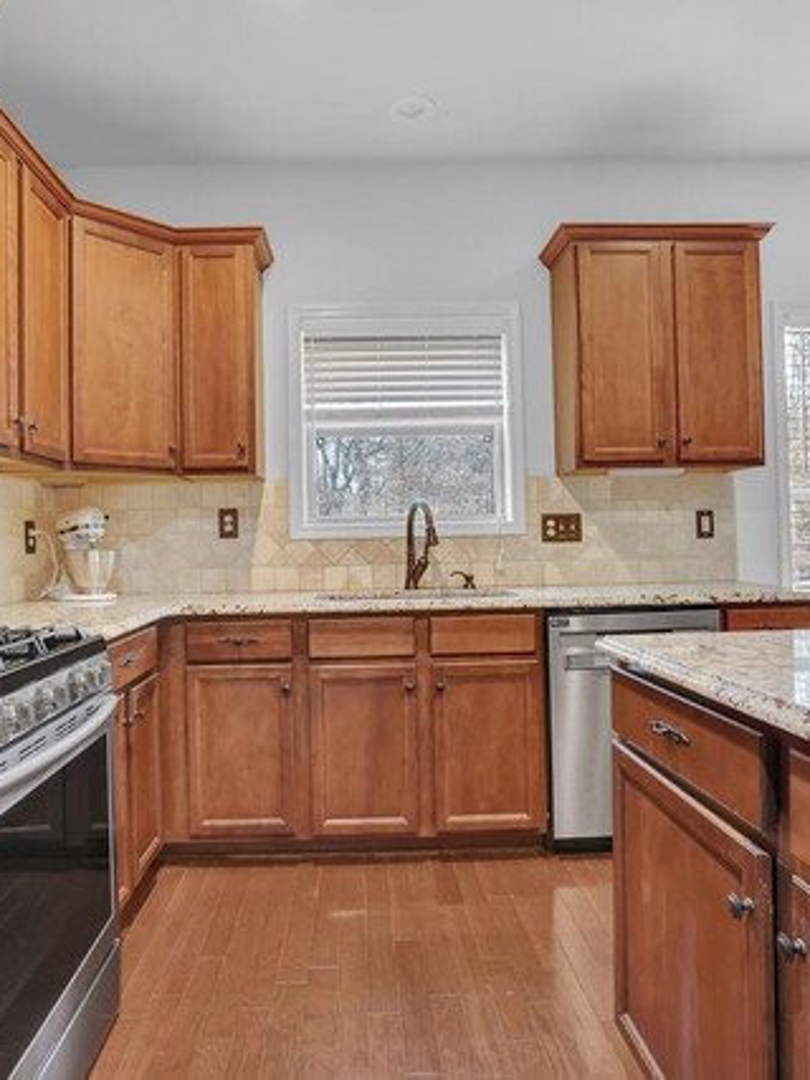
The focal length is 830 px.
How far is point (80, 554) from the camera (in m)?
3.027
